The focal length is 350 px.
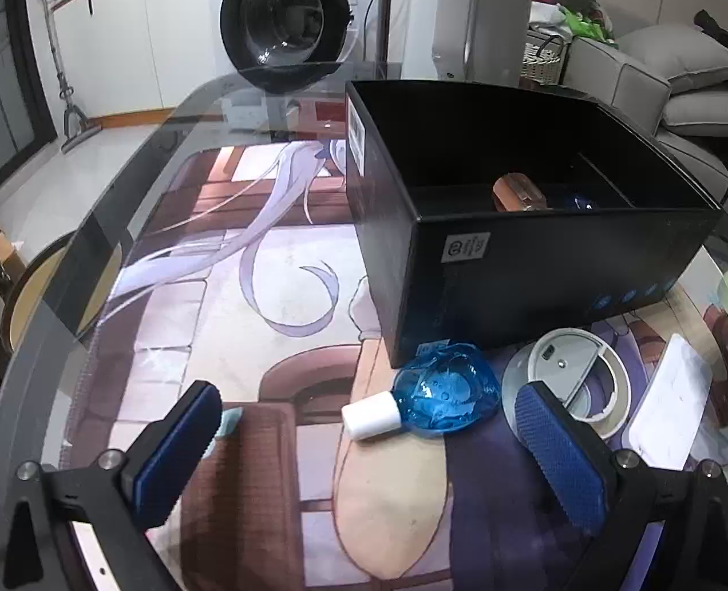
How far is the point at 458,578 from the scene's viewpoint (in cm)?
8.5

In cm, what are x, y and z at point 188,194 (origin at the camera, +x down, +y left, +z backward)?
(-6.7, 12.0, -21.1)

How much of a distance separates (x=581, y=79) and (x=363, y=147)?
3.850 ft

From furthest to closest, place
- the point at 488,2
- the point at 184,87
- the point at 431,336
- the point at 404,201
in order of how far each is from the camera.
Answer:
the point at 184,87
the point at 488,2
the point at 431,336
the point at 404,201

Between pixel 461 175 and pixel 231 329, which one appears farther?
pixel 461 175

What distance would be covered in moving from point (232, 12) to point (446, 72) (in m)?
1.008

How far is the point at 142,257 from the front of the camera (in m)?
0.173

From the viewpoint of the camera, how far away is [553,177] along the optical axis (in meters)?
0.217

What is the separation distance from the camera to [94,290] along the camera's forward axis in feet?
0.526

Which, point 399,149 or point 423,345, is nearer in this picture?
point 423,345

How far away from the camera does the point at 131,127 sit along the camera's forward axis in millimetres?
1388

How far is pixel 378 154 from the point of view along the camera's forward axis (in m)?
0.104

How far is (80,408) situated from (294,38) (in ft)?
4.200

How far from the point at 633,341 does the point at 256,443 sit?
0.604ft

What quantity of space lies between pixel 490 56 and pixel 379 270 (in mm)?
307

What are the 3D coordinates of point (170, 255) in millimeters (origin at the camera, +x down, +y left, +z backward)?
(-21, 108, -175)

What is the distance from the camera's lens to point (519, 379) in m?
0.125

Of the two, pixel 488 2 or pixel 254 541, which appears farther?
pixel 488 2

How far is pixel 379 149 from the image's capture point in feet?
0.337

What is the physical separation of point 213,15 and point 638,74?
1306 millimetres

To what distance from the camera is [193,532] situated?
91mm

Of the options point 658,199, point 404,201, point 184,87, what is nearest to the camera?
point 404,201

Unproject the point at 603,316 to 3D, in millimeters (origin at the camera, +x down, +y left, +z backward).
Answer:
(12, -121, -148)
